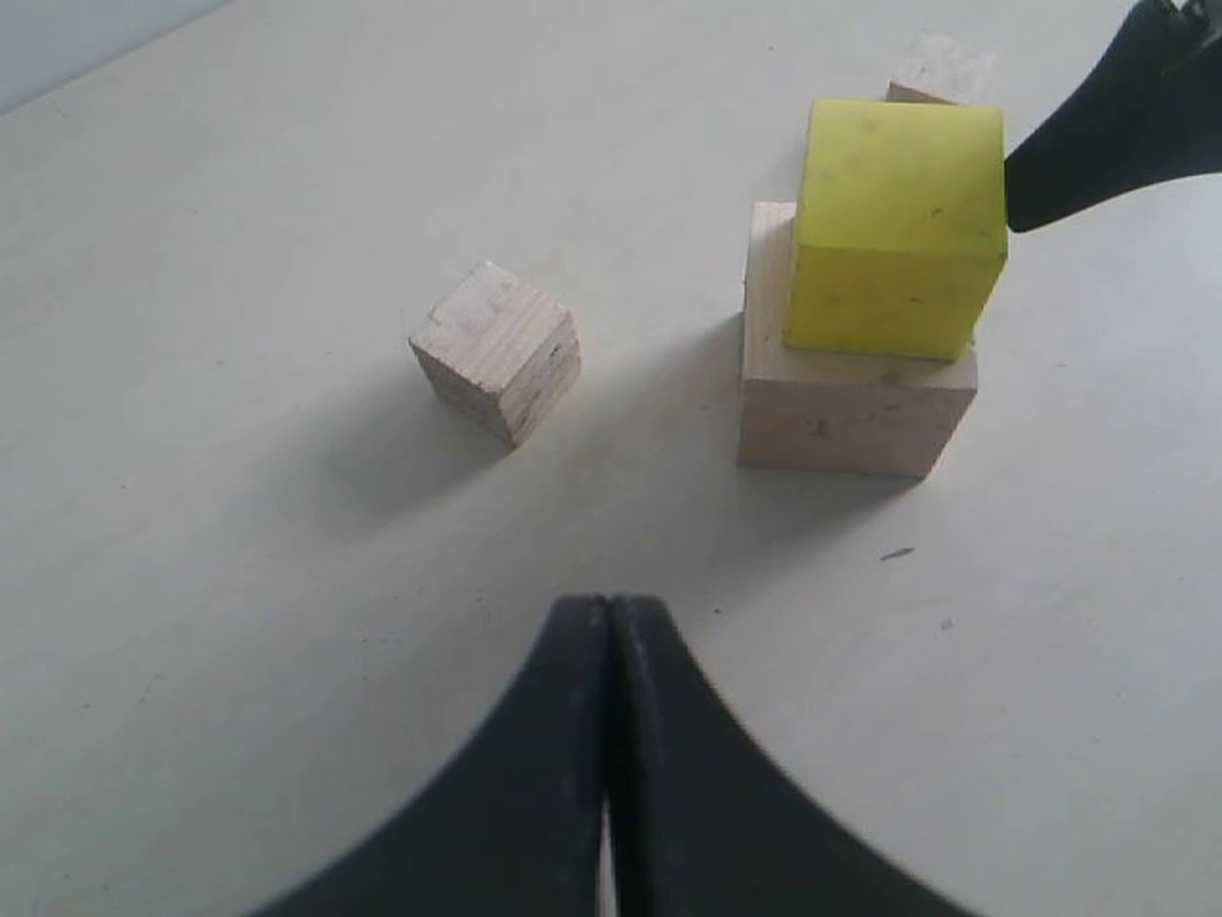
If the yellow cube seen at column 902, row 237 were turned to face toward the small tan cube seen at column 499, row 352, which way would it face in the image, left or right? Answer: left
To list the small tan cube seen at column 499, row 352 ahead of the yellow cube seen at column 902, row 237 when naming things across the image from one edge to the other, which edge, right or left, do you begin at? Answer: left
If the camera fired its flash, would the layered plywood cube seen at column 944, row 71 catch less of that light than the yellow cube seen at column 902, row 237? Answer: yes
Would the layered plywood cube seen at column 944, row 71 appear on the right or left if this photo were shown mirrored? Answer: left
